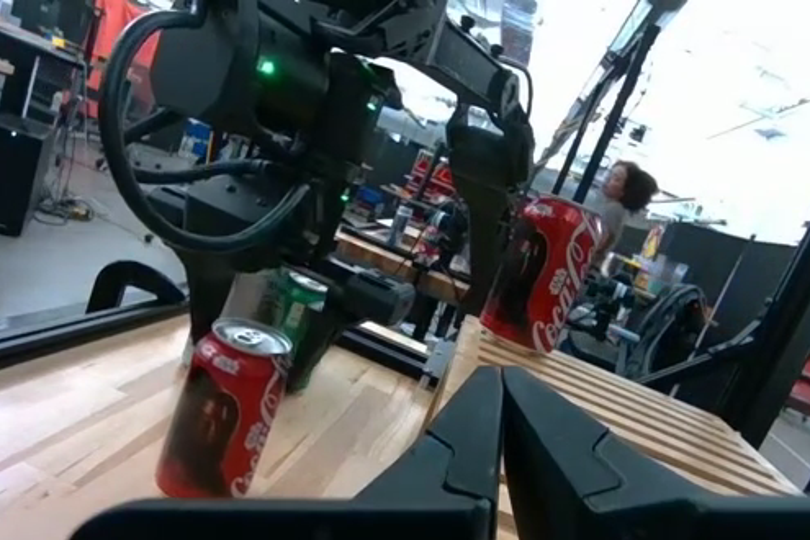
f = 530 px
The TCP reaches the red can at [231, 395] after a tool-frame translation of 6.3 inches to the left, 4.9 inches down and 8.4 inches forward.
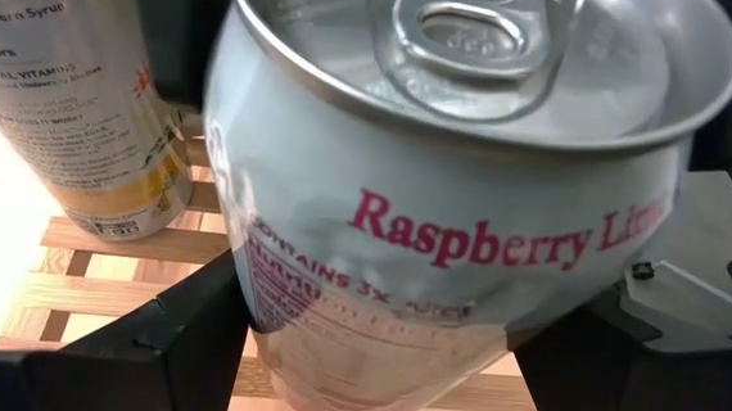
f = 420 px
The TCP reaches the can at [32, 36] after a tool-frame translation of 3.2 inches to the left, 2.2 inches up and 0.3 inches forward.
